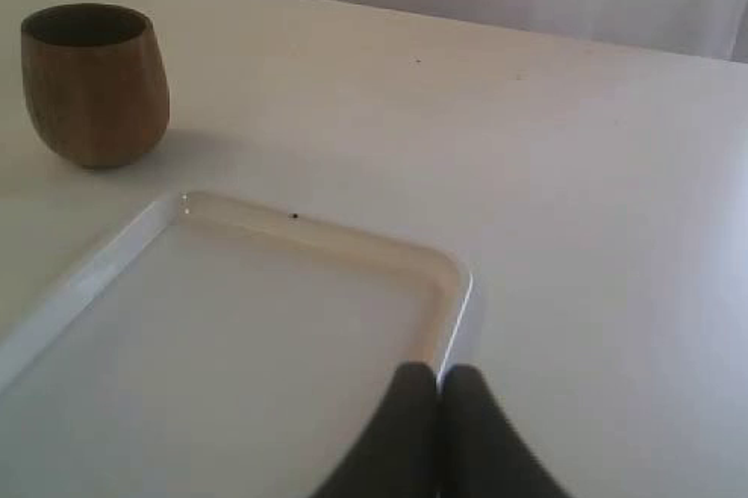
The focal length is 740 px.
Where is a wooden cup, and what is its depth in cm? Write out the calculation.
Position in the image: (94, 82)
Endpoints: (87, 4), (103, 168)
Size in the image = √((103 − 87)² + (168 − 4)²) = 165 px
Actual size ≈ 9.6 cm
Depth = focal length × actual size / size in the image = 740 × 9.6 / 165 = 43.1 cm
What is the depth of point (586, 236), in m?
0.44
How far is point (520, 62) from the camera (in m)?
0.65
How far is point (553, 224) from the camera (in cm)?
44.7
